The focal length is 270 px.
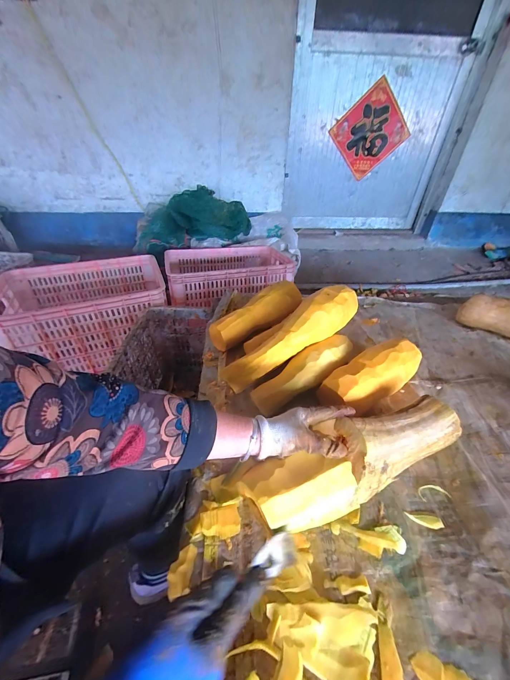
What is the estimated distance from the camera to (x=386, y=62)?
1280 millimetres

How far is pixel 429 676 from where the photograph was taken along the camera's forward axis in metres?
0.308

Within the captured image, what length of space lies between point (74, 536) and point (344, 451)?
13.49 inches

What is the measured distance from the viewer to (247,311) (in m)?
0.705

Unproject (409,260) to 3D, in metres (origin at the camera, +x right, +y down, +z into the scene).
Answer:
(1.008, -0.520, 1.795)

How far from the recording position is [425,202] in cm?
170.9

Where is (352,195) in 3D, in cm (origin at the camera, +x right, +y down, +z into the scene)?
(62.1, -92.1, 174.9)

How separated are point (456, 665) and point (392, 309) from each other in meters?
0.742

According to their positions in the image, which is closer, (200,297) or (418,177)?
(200,297)

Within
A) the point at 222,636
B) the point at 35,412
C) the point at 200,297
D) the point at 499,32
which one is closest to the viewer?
the point at 35,412

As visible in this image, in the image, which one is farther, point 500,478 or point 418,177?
point 418,177

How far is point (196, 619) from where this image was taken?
0.253 metres

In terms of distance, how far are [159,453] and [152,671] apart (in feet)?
0.553

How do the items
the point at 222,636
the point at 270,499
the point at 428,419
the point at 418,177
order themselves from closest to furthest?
1. the point at 222,636
2. the point at 270,499
3. the point at 428,419
4. the point at 418,177

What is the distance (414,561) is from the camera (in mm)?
388

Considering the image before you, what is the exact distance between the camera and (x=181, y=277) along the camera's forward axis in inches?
38.55

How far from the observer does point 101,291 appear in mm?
1158

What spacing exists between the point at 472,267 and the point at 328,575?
2.055 meters

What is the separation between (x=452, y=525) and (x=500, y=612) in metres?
0.095

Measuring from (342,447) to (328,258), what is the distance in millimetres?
1588

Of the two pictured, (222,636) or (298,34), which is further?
(298,34)

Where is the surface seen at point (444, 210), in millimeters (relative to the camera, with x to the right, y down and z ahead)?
(1155, -790, 1678)

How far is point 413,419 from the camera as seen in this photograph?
45.7 cm
